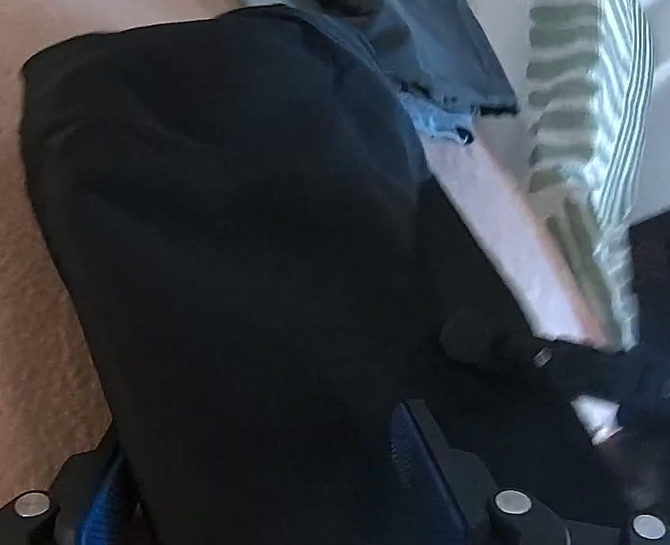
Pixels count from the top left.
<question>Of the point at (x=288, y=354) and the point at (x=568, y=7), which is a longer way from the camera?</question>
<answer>the point at (x=568, y=7)</answer>
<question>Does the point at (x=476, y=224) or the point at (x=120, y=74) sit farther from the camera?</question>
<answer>the point at (x=476, y=224)</answer>
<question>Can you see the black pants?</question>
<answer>yes</answer>
